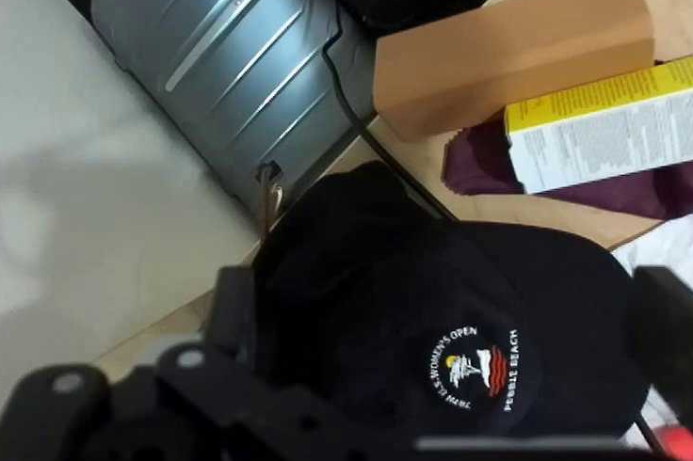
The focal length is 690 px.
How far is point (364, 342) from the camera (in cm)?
41.7
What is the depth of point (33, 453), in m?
0.092
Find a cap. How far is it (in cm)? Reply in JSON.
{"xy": [451, 306], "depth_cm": 41.3}
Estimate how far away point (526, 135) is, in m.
0.410
